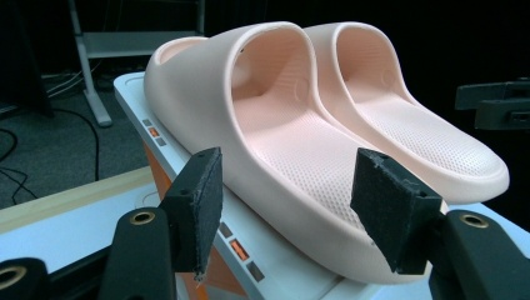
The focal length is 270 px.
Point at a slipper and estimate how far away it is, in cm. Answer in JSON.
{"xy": [369, 101], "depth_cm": 23.8}
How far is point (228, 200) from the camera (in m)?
0.154
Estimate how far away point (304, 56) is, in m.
0.194
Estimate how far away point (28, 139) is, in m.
1.332
